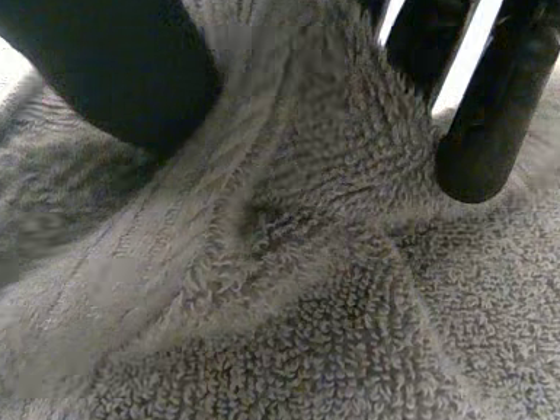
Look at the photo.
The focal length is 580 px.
From the lens, the spot at pixel x=538, y=416 is about 13 centimetres away.
Measured in 3D, the distance from the spot at pixel x=543, y=404 to the spot at pixel x=528, y=192 is 7 centimetres.
In this image, the depth of the spot at pixel x=502, y=369 is roughly 14 centimetres.
The range from the camera to the spot at pixel x=479, y=332 is 14 centimetres.
The spot at pixel x=528, y=192 appears at a camera distance of 18 centimetres.
The spot at pixel x=531, y=163 sits 19 centimetres from the camera.
From the viewpoint of this photo, the spot at pixel x=514, y=192 is 18 centimetres away.
The distance between the lens and the spot at pixel x=543, y=404 is 13 centimetres.
